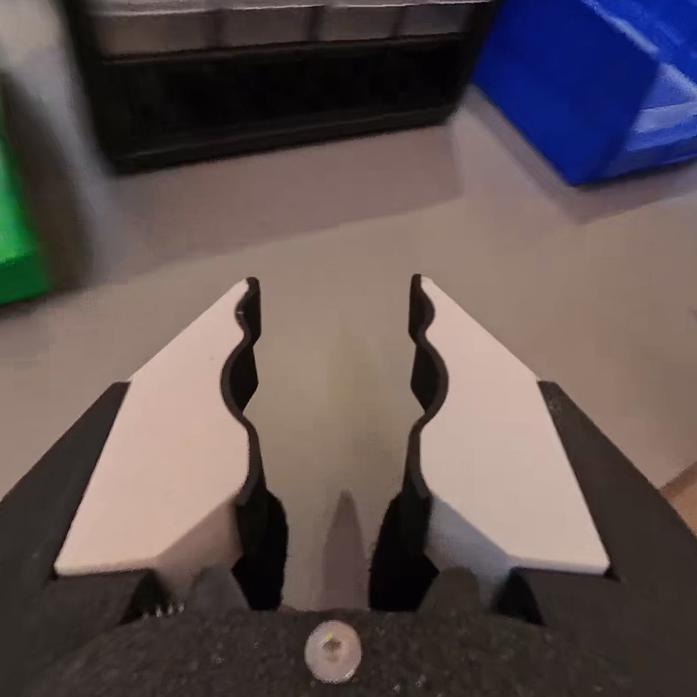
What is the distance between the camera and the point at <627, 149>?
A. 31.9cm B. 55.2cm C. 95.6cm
A.

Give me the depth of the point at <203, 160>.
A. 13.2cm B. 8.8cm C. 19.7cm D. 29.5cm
D.

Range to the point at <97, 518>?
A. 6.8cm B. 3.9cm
A.

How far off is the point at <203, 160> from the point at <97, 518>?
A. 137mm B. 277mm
B.

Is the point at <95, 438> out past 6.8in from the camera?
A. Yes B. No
B.

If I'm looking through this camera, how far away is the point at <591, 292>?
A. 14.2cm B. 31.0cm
B.

